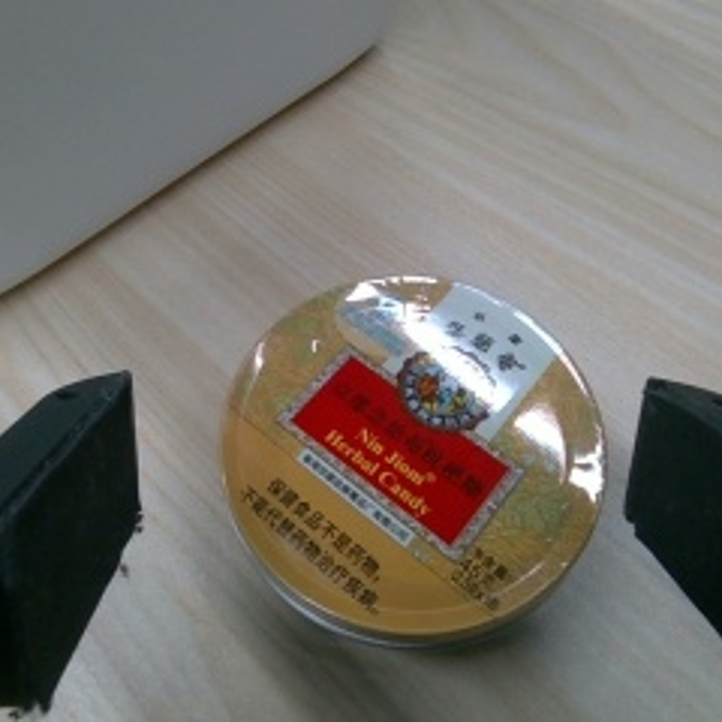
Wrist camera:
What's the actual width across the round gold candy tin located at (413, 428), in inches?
2.5in
